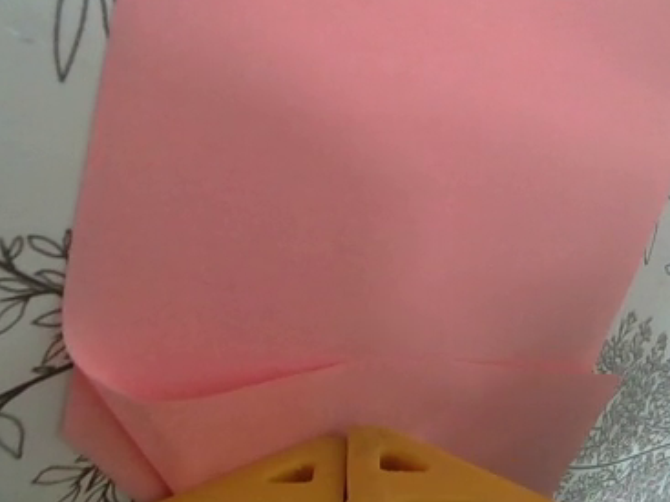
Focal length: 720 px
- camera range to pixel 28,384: 62 mm.
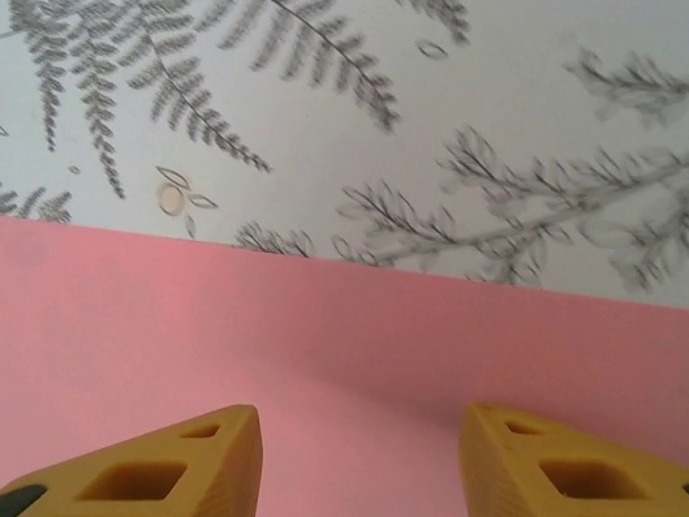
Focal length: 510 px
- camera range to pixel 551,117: 83 mm.
